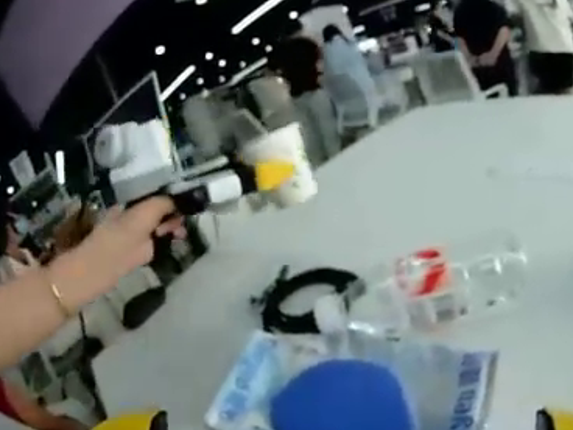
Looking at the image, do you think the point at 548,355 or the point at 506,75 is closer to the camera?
the point at 548,355

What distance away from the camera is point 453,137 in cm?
63.1

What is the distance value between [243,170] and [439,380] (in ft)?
0.820

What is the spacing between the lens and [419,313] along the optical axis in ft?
0.718

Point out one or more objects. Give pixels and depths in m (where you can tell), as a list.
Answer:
- clear bottle [428,290]
- black cable [299,296]
- blue sponge [343,404]: 0.198 m

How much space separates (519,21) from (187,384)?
2.749 metres

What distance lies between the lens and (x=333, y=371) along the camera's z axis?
0.227 m

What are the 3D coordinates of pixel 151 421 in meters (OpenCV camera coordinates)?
(-0.048, 0.064, 0.087)

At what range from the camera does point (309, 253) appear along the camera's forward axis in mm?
442

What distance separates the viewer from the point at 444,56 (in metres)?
1.929

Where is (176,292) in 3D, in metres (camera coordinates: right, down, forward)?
(-0.192, 0.124, 0.537)

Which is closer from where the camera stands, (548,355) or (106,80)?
(548,355)

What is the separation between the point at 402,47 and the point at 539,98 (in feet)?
8.885

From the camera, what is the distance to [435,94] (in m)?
2.303

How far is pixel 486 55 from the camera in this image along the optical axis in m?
1.870

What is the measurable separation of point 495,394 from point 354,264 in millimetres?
228

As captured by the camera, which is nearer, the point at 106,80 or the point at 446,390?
the point at 446,390

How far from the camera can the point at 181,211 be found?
0.303 metres
